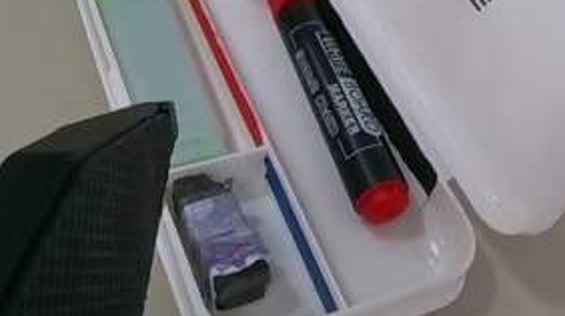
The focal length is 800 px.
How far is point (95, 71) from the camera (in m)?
0.29
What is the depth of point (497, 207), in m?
0.26
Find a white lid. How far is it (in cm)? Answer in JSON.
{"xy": [519, 39], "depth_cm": 25.2}
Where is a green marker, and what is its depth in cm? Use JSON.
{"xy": [155, 53], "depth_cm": 28.6}
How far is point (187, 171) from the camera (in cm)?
24.7
